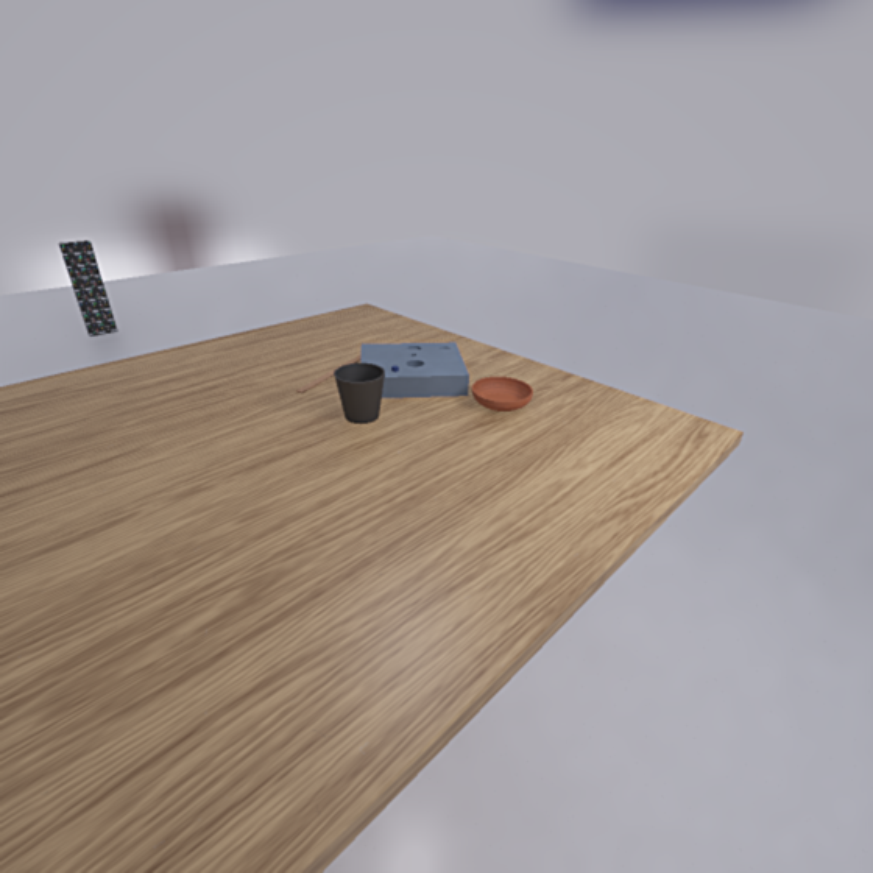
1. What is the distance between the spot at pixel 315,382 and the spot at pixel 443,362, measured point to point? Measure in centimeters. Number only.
25.9
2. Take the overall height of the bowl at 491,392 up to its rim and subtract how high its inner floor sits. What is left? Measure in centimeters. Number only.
2.7
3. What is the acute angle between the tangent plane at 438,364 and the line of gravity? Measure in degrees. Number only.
90
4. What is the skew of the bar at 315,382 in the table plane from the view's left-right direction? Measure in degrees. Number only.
63
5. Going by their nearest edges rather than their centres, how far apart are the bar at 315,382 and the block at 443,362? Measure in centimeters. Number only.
1.3
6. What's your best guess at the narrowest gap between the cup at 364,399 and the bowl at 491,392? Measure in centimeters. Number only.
16.8
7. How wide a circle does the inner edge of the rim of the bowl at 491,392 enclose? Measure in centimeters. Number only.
10.7
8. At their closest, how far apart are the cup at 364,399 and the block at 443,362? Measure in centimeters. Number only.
3.2
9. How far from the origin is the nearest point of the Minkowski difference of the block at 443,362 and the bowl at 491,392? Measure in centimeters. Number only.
1.1
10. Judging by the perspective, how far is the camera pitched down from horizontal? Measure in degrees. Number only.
30
